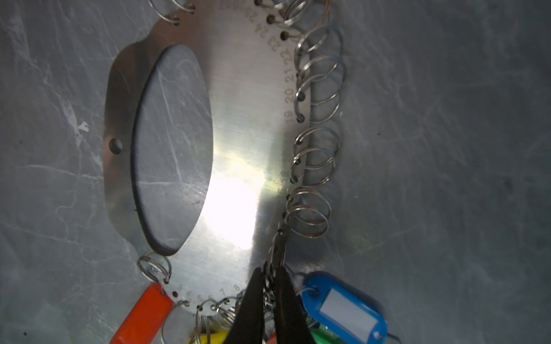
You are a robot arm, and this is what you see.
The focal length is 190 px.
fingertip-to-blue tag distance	43 millimeters
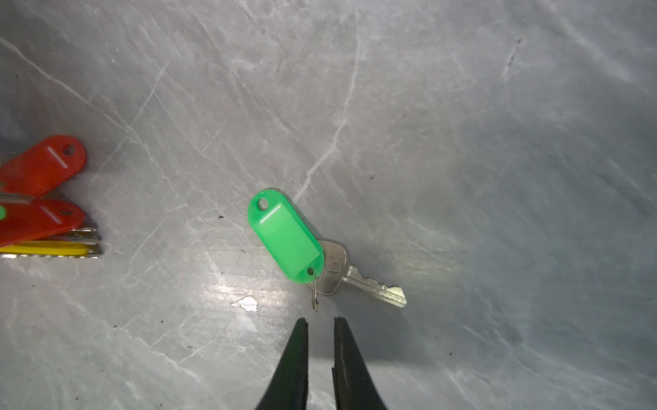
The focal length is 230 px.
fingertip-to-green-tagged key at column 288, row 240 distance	39 millimeters
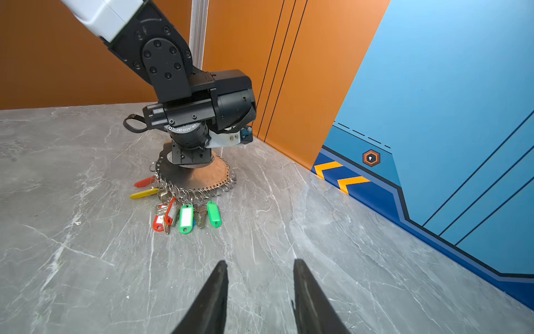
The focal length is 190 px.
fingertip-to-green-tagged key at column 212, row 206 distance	271 millimeters
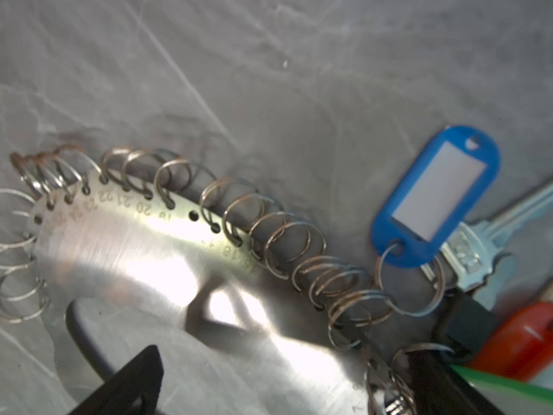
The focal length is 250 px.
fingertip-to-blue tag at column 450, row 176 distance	85 millimeters
